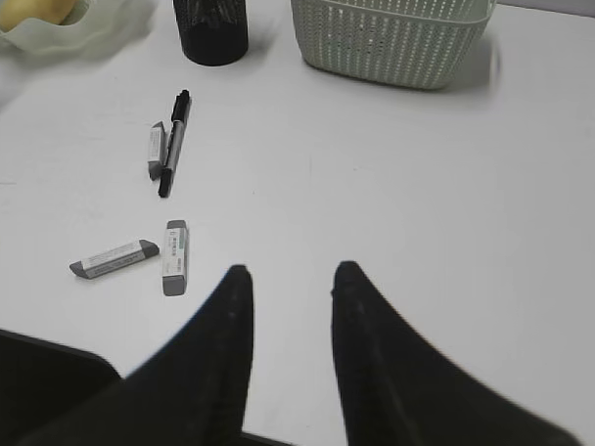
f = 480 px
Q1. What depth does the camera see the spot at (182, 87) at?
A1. The spot at (182, 87) is at a depth of 48.8 cm.

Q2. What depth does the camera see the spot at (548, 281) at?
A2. The spot at (548, 281) is at a depth of 36.4 cm.

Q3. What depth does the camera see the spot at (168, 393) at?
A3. The spot at (168, 393) is at a depth of 6.9 cm.

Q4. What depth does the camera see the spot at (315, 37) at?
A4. The spot at (315, 37) is at a depth of 47.4 cm.

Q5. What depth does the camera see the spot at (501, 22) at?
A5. The spot at (501, 22) is at a depth of 56.2 cm.

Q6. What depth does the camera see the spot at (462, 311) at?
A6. The spot at (462, 311) is at a depth of 34.9 cm.

